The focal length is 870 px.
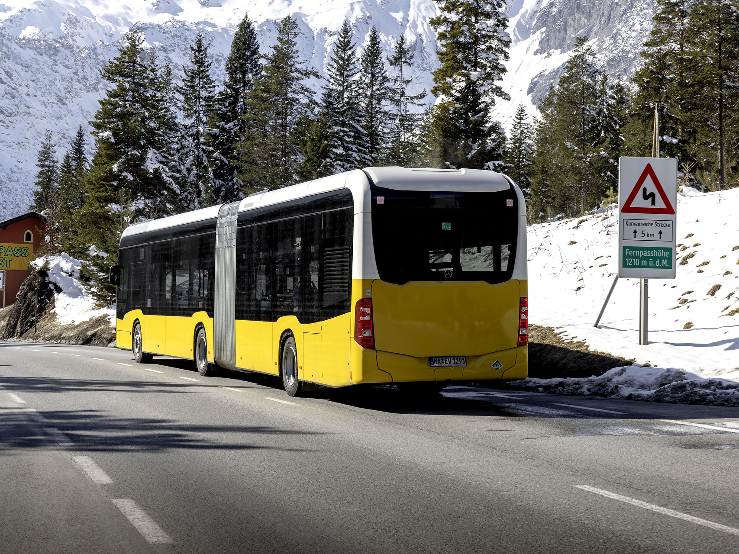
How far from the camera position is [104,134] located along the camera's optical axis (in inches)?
2417

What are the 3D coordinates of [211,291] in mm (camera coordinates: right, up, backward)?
(-3148, -288, -17211)

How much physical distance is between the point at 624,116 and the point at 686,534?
67.4 metres

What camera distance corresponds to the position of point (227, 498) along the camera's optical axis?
252 inches

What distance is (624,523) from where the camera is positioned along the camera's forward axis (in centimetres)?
552

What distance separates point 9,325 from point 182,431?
55.6 meters

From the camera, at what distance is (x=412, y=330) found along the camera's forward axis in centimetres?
1157

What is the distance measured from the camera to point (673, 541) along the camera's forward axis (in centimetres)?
508

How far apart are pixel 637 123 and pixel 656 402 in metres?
49.2

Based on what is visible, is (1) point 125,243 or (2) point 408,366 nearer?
(2) point 408,366

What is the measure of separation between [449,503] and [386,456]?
2.04m

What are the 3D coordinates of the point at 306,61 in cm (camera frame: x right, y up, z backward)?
(-475, 1618, -6504)

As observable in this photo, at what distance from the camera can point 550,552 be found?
490 centimetres

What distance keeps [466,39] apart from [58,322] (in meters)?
30.5

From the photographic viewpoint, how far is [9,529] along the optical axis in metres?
5.57

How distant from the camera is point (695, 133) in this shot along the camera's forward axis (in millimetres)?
58528

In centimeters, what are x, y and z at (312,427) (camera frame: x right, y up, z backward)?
(-66, -176, -1011)

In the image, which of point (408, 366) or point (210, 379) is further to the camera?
point (210, 379)

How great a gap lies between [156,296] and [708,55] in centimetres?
4369

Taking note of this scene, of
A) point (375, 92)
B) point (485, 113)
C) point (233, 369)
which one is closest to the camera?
point (233, 369)

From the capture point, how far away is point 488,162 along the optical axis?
48203 millimetres

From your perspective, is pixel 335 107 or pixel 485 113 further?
pixel 335 107

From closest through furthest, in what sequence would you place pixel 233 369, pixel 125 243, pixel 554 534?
pixel 554 534 → pixel 233 369 → pixel 125 243
